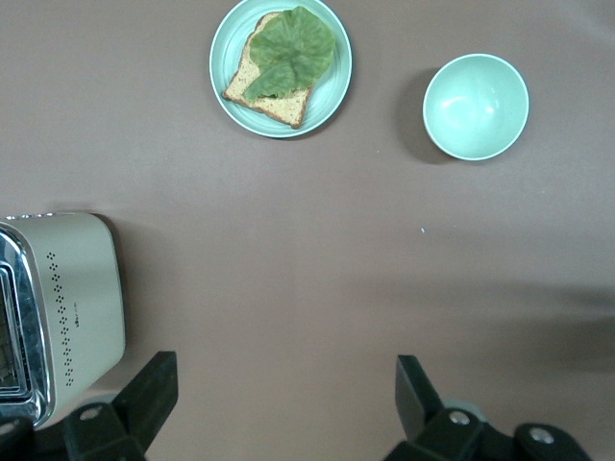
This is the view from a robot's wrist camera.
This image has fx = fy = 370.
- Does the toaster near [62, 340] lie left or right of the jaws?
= left
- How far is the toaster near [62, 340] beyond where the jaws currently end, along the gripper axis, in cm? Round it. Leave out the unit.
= 27
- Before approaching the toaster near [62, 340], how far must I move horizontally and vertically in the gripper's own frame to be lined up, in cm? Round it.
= 29 left, 9 down
